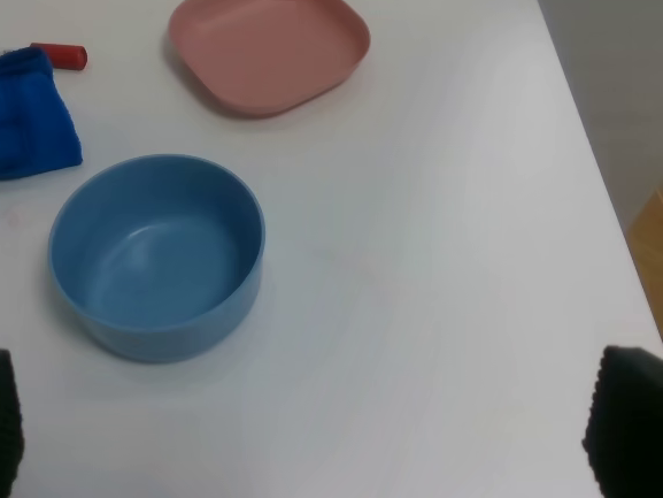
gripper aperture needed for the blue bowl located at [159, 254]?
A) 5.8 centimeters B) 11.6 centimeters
B
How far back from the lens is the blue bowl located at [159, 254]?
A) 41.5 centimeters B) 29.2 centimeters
A
